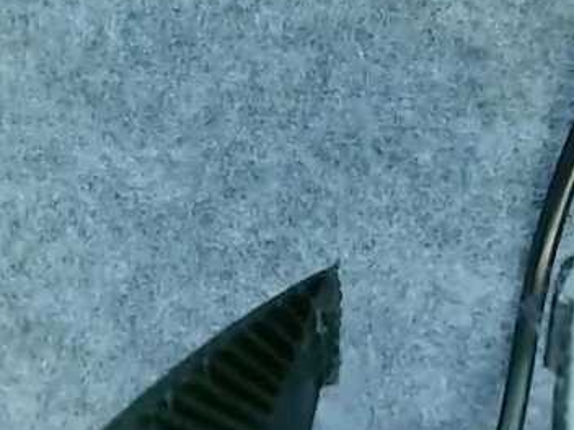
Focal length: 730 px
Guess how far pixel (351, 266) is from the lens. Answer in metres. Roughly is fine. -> approx. 0.19 m
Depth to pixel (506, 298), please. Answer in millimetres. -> approx. 169 mm
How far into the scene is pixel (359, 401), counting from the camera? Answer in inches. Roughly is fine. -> approx. 7 in
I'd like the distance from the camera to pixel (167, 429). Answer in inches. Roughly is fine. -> approx. 4 in
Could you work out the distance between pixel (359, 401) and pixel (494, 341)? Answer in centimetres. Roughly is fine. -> approx. 4 cm
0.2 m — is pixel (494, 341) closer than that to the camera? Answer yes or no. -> yes
